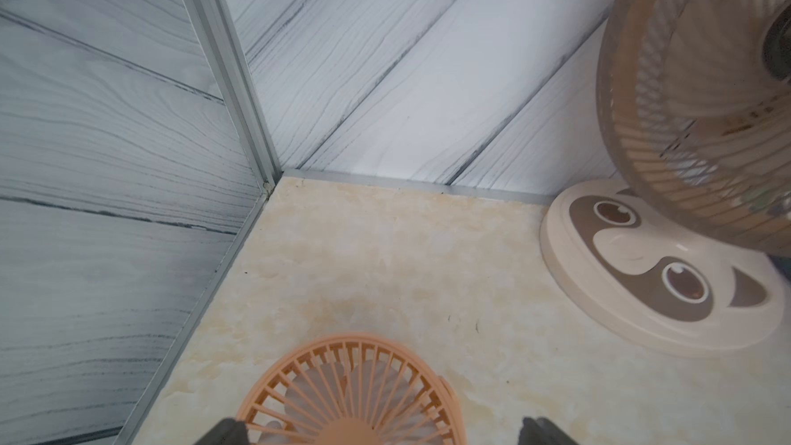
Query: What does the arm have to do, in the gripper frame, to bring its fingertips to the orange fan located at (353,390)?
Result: left by 0.8 cm, down by 5.8 cm, forward by 5.5 cm
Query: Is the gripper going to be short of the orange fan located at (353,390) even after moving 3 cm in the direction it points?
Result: yes
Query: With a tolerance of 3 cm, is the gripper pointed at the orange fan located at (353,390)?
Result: no
